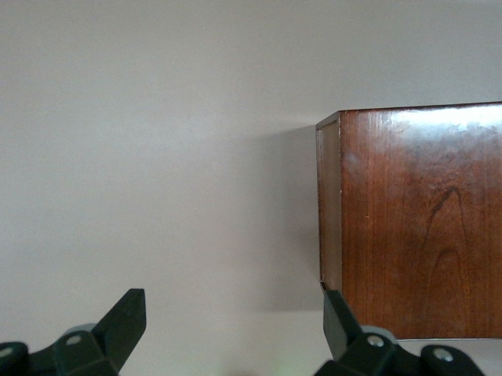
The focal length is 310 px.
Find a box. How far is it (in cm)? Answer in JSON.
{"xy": [416, 220], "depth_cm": 43.3}
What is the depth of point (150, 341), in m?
0.70
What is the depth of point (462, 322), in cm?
45.0
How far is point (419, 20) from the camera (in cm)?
59.4
